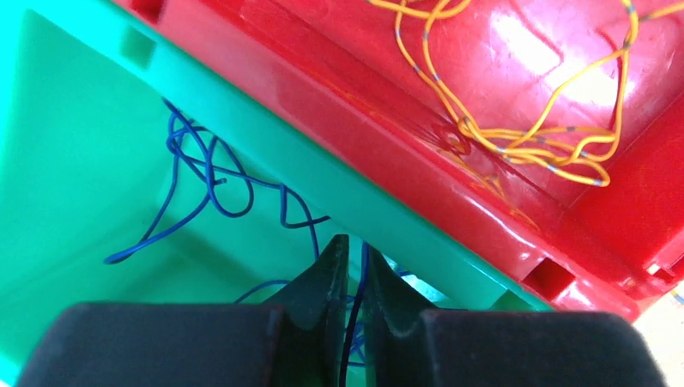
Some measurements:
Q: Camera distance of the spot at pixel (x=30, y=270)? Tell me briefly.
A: The range from the camera to the spot at pixel (x=30, y=270) is 118 millimetres.
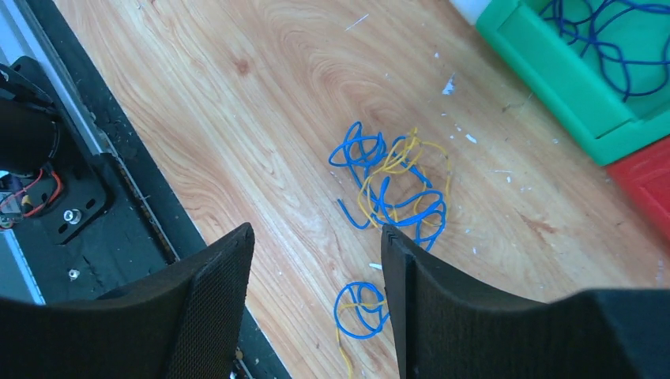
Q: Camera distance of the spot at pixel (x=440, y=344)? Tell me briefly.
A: The range from the camera to the spot at pixel (x=440, y=344) is 68 millimetres.
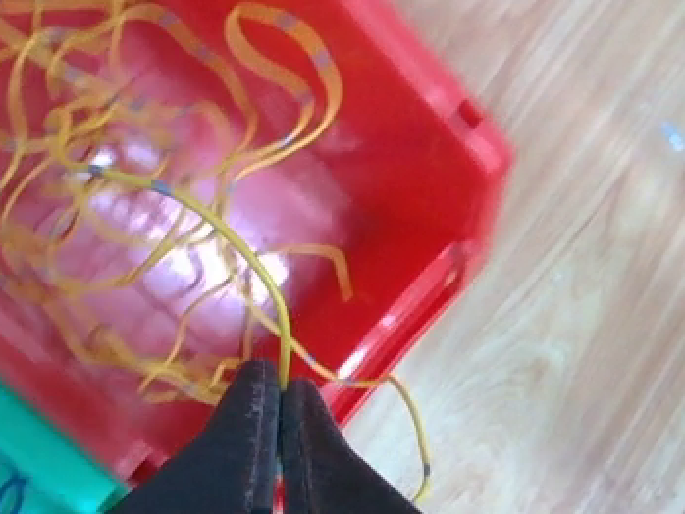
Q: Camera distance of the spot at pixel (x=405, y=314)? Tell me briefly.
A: The range from the camera to the spot at pixel (x=405, y=314) is 243 millimetres.
